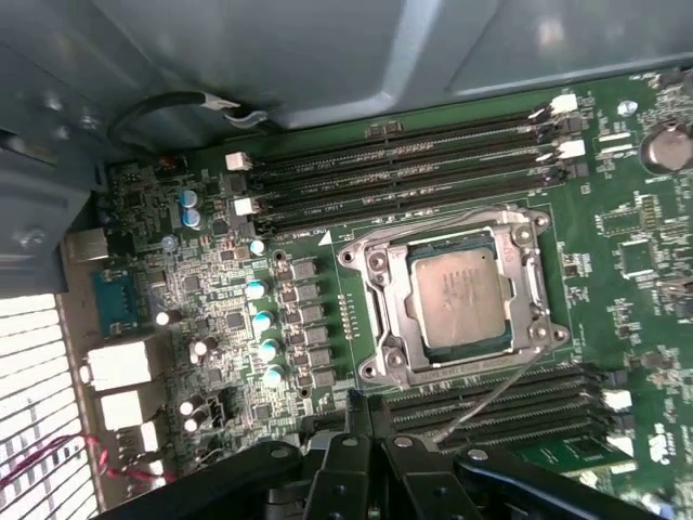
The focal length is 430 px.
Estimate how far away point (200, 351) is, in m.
0.20
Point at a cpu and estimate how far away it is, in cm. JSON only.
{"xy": [460, 298], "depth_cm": 20.1}
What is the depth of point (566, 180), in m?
0.21
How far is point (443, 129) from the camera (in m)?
0.20
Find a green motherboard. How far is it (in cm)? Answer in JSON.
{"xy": [639, 249], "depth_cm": 21.1}
